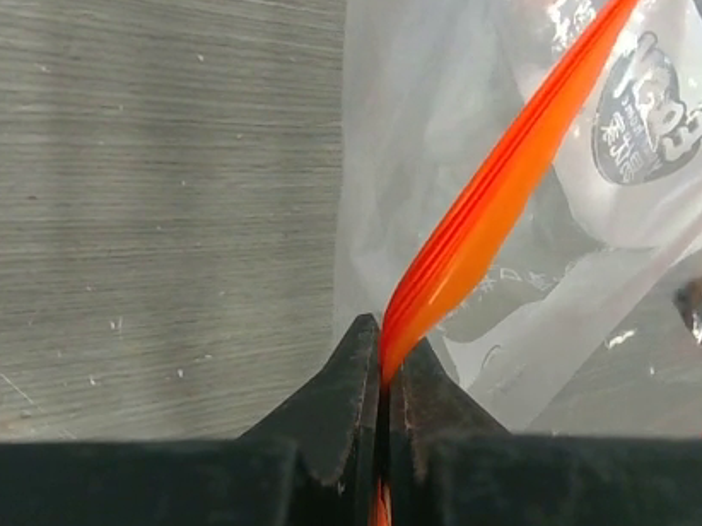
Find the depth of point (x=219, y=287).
About 29.0 centimeters
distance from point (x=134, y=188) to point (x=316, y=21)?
About 11.7 centimeters
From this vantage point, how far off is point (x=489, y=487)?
About 3.4 centimeters
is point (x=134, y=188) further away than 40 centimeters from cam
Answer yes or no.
No
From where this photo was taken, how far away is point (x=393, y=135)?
About 34.2 centimeters
